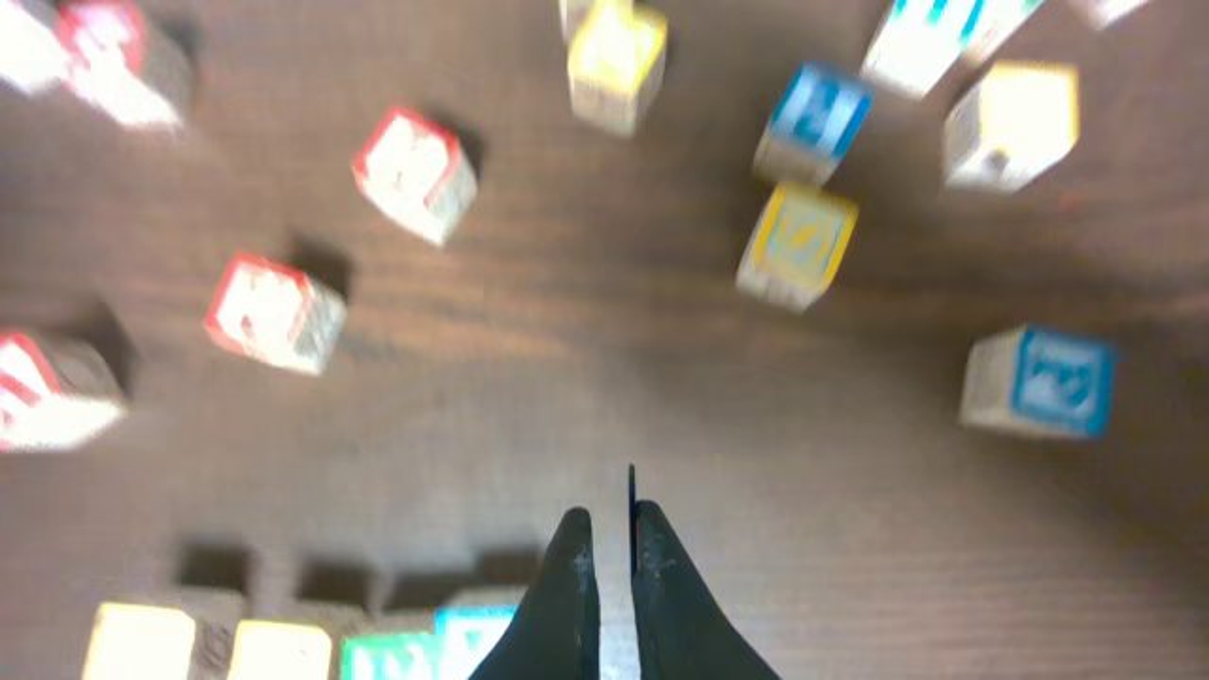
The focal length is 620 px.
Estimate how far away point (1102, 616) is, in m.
0.215
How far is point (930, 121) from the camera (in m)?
0.254
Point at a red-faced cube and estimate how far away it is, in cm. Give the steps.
Location: (274, 322)
Endpoints: (261, 360), (292, 271)
Size in the image = sqrt((292 - 261)^2 + (360 - 271)^2) = 94 px
Real size ≈ 3.4 cm
Depth = focal length * real size / size in the image = 620 * 3.4 / 94 = 22.4 cm
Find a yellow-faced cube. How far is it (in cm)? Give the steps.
Location: (807, 220)
Endpoints: (757, 230), (837, 264)
Size in the image = sqrt((837 - 757)^2 + (264 - 230)^2) = 87 px
Real size ≈ 3.0 cm
Depth = focal length * real size / size in the image = 620 * 3.0 / 87 = 21.4 cm
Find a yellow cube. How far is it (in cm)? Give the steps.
Location: (618, 46)
Endpoints: (570, 60), (661, 76)
Size in the image = sqrt((661 - 570)^2 + (76 - 60)^2) = 92 px
Real size ≈ 3.7 cm
Depth = focal length * real size / size in the image = 620 * 3.7 / 92 = 24.9 cm
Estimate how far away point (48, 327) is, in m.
0.252
